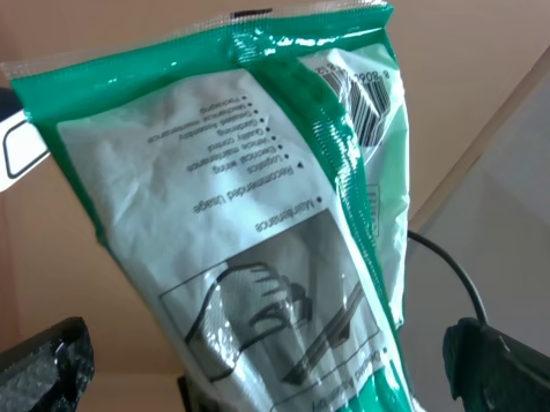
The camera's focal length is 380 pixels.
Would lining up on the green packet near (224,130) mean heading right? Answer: Nope.
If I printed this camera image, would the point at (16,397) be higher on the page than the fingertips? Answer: Nope.
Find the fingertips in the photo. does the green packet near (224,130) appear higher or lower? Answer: Higher.
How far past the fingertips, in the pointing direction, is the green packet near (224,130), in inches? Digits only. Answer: 1.4
